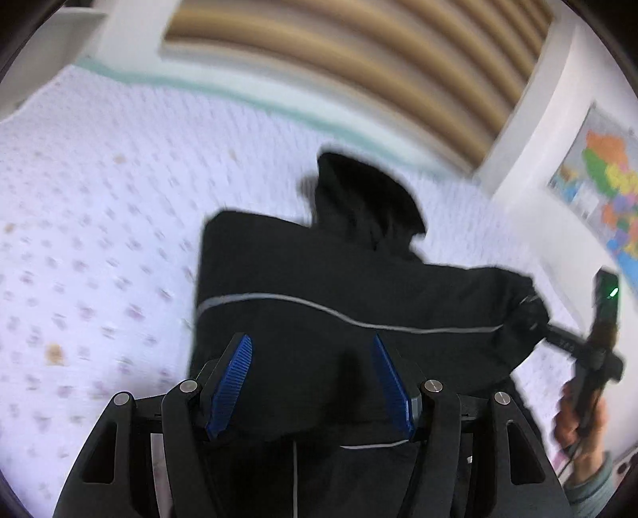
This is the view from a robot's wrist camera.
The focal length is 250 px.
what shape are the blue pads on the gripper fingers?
They're narrow, elongated strips set at a slant.
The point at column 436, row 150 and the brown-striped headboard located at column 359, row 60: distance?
0.51 m.
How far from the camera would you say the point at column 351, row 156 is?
0.43 m.
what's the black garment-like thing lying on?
a bed with a pale patterned sheet
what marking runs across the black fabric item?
a thin light grey line
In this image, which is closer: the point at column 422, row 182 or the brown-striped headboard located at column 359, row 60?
The brown-striped headboard located at column 359, row 60.
